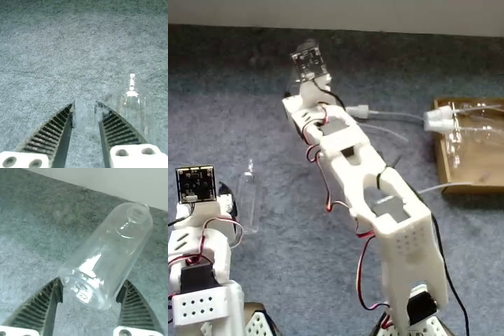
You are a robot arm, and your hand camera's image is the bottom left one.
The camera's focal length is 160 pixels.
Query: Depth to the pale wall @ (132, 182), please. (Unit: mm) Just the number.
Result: 263
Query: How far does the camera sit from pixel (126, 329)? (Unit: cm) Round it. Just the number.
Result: 8
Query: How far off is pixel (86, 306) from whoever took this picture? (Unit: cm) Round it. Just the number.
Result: 18
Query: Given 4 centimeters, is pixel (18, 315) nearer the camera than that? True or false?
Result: False
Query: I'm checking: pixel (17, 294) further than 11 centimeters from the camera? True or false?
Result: True
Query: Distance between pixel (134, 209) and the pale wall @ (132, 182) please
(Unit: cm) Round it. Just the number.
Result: 13
